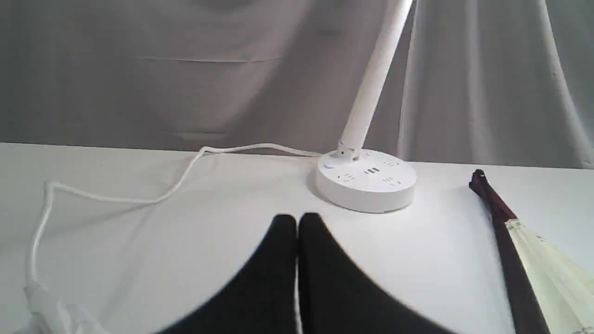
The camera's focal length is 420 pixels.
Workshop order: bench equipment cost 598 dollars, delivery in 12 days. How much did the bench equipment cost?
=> The bench equipment cost 598 dollars.
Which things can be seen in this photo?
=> A white round base with a pole, a white cord, a folded hand fan, a table, a grey curtain and a black gripper are in view.
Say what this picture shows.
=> A black gripper reaches over a white table holding a round white base with a slanted pole, a trailing cord and a folded hand fan, with a grey curtain behind.
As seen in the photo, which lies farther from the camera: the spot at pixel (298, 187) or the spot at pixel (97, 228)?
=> The spot at pixel (298, 187).
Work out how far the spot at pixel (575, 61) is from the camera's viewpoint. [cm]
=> 140 centimetres.
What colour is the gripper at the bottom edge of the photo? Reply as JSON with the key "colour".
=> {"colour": "black"}
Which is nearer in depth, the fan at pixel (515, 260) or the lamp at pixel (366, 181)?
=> The fan.
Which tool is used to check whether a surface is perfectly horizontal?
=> A spirit level
